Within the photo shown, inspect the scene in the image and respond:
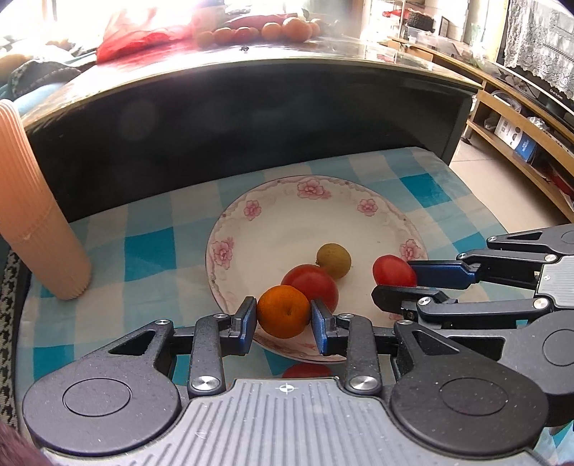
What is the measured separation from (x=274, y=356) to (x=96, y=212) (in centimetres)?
27.0

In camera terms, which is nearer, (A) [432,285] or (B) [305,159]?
(A) [432,285]

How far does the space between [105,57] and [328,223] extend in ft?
2.094

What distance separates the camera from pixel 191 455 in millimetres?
34

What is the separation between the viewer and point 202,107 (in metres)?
0.228

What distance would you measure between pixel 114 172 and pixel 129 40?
1.517 feet

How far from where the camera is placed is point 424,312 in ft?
0.381

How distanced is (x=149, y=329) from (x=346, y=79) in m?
0.290

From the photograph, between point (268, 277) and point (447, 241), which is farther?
point (447, 241)

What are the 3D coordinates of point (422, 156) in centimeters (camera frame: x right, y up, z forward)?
(20.9, 13.1, 35.9)

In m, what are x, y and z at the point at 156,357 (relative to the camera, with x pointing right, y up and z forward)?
(-0.038, -0.034, 0.067)

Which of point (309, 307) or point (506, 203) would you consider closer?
point (309, 307)

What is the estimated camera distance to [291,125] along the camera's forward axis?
0.282m

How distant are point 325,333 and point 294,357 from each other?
61 millimetres

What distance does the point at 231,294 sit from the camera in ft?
0.640

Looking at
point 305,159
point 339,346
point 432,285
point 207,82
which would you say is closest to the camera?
point 339,346

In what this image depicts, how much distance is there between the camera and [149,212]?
27.6 centimetres

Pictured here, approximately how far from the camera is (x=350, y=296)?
215mm

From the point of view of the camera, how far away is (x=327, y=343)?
0.102 meters

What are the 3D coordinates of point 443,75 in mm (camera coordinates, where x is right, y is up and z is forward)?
(210, 222, 261)

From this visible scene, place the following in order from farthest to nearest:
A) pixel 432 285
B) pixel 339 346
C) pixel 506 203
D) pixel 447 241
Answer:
pixel 506 203, pixel 447 241, pixel 432 285, pixel 339 346

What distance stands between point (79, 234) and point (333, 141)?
1.098ft

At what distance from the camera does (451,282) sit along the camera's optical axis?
147 mm
